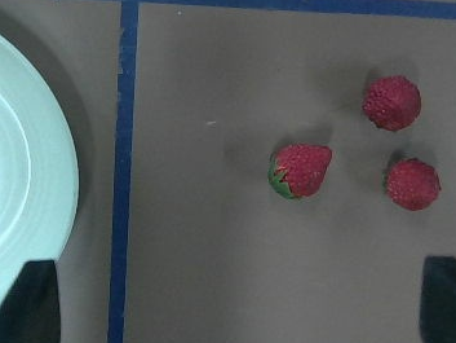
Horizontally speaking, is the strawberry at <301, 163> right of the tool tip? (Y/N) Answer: Y
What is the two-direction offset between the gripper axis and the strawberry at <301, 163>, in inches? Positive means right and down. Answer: (1.8, 0.8)
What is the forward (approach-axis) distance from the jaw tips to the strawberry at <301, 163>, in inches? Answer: 7.5
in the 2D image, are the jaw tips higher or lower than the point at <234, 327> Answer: higher
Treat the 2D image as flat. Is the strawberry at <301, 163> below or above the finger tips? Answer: above
